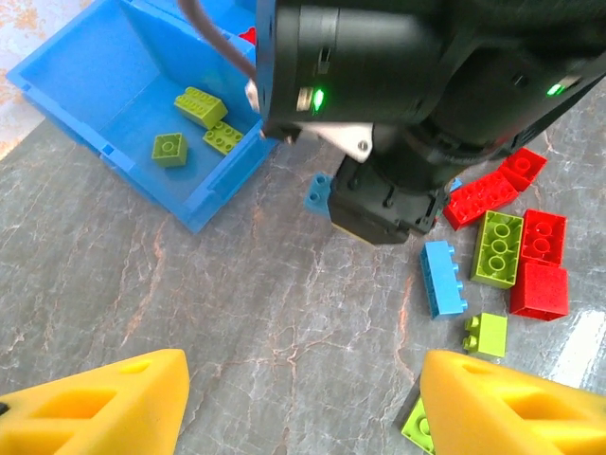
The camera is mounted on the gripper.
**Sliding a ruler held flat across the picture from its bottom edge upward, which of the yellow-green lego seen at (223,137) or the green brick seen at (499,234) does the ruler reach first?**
the green brick

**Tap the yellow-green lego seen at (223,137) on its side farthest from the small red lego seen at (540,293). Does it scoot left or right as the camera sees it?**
right

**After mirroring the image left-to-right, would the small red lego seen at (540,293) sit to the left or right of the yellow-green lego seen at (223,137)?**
left

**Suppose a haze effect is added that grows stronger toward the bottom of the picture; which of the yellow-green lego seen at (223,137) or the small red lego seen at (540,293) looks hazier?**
the small red lego

